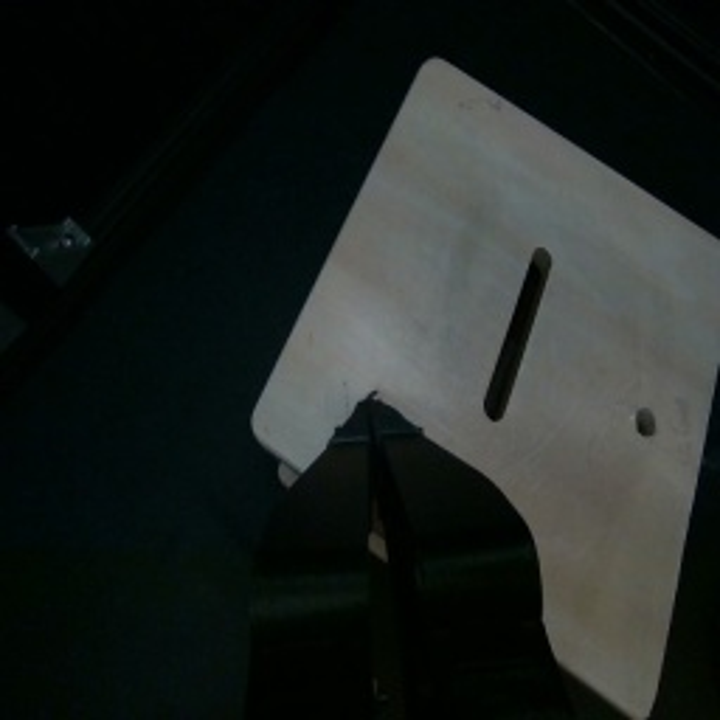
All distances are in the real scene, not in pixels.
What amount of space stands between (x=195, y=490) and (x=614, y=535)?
19.5 centimetres

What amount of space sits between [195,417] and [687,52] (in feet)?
1.338

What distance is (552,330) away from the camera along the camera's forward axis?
0.160 meters

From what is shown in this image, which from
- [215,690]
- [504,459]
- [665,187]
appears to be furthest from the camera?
[665,187]

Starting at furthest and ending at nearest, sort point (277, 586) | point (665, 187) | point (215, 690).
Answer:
point (665, 187)
point (215, 690)
point (277, 586)

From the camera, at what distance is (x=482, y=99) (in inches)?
7.02

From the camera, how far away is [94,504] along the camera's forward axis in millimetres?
231

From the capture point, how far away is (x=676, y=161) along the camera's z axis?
1.024ft

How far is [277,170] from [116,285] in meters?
0.108

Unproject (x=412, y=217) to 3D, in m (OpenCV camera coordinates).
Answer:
(0.019, -0.041, 0.164)

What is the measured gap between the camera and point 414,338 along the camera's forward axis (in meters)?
0.155

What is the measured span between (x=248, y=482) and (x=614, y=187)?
201 millimetres

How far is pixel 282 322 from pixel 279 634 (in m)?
0.195

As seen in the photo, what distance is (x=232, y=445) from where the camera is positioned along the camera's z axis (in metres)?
0.241

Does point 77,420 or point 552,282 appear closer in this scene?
point 552,282

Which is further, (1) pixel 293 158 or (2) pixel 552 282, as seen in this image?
(1) pixel 293 158

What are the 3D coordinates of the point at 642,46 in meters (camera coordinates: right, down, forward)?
(0.217, -0.183, 0.336)

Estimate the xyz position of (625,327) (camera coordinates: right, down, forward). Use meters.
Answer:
(0.098, -0.010, 0.163)

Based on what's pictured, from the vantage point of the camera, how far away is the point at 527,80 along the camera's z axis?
0.309 meters

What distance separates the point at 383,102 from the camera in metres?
0.291

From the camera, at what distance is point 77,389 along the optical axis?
0.795 feet

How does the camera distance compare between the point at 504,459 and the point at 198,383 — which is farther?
the point at 198,383

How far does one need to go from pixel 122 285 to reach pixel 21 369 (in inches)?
2.50
